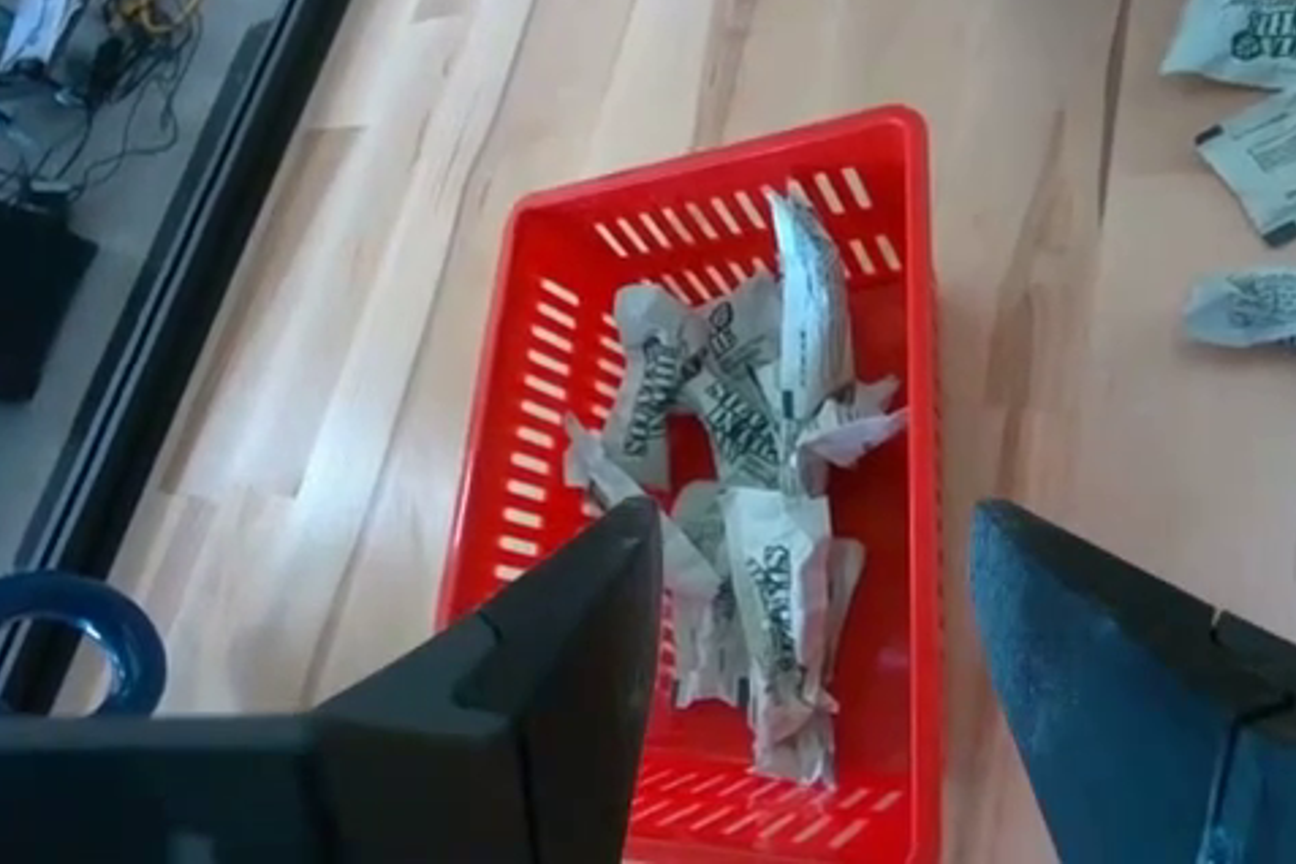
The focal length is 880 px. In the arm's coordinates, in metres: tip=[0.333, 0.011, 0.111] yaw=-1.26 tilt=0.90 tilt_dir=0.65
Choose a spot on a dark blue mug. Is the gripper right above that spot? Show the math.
Dark blue mug: at (74, 601)
Where the gripper would land: (919, 624)
Gap right in the picture: about -0.277 m
Gap up in the picture: about 0.036 m
Picture right, in the arm's axes = (cos(yaw), sin(yaw)) = (cos(-1.26), sin(-1.26)) = (0.306, -0.952)
Picture up, in the arm's axes = (-sin(yaw), cos(yaw)) = (0.952, 0.306)
Move = gap right * picture right + gap up * picture up = -0.277 * (0.306, -0.952) + 0.036 * (0.952, 0.306) = (-0.050, 0.275) m
Goal = tip + move = (0.333, 0.011) + (-0.050, 0.275) = (0.283, 0.286) m
Length of the move = sqrt((-0.050)^2 + 0.275^2) = 0.280 m
Lined up (within 0.02 m)? 0.280 >= 0.02, so no
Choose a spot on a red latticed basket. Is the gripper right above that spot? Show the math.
Red latticed basket: at (661, 224)
Where the gripper would land: (919, 624)
Gap right in the picture: about -0.057 m
Gap up in the picture: about 0.109 m
Picture right, in the arm's axes = (cos(yaw), sin(yaw)) = (cos(-1.26), sin(-1.26)) = (0.306, -0.952)
Picture up, in the arm's axes = (-sin(yaw), cos(yaw)) = (0.952, 0.306)
Move = gap right * picture right + gap up * picture up = -0.057 * (0.306, -0.952) + 0.109 * (0.952, 0.306) = (0.086, 0.088) m
Goal = tip + move = (0.333, 0.011) + (0.086, 0.088) = (0.419, 0.099) m
Length of the move = sqrt(0.086^2 + 0.088^2) = 0.123 m
Lined up (within 0.02 m)? 0.123 >= 0.02, so no
